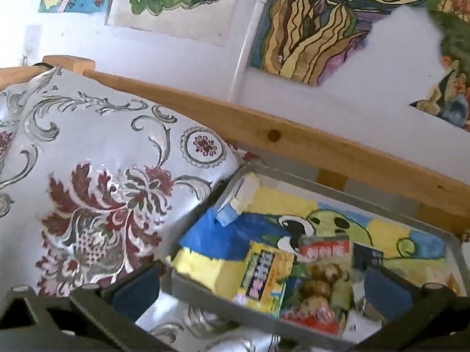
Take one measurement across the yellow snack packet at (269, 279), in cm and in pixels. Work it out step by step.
True size ≈ 4.5 cm
Endpoints: (244, 272), (285, 284)
Size in the image = √((285 − 244)² + (284 − 272)²) = 43 px
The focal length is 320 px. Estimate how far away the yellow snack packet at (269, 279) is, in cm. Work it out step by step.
Distance = focal length × true size / size in the image = 320 × 4.5 / 43 = 33.5 cm
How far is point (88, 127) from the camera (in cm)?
34.5
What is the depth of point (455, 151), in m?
0.521
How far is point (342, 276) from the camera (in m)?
0.351
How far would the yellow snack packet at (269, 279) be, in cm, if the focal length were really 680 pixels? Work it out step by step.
Distance = focal length × true size / size in the image = 680 × 4.5 / 43 = 71.2 cm
